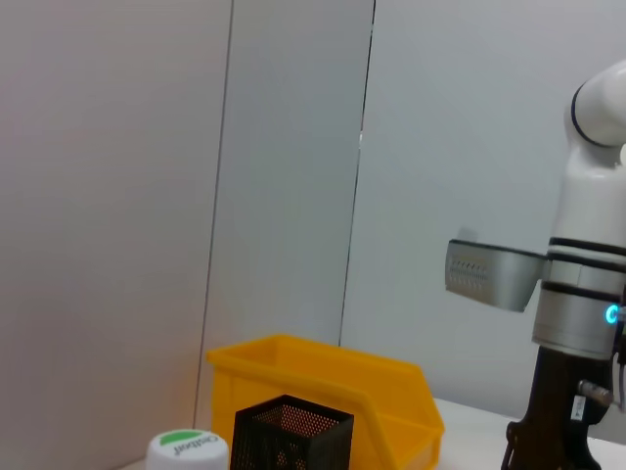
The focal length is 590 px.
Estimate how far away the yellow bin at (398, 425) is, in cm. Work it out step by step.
True size ≈ 24.6 cm
Opposite edges: (214, 381), (443, 427)
Size in pixels = √((443 - 214)² + (427 - 381)²) = 234 px
Depth = focal length × true size / size in pixels = 590 × 24.6 / 234 = 62.0 cm
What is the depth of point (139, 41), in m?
0.556
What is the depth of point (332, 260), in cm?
99.9
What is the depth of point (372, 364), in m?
0.662
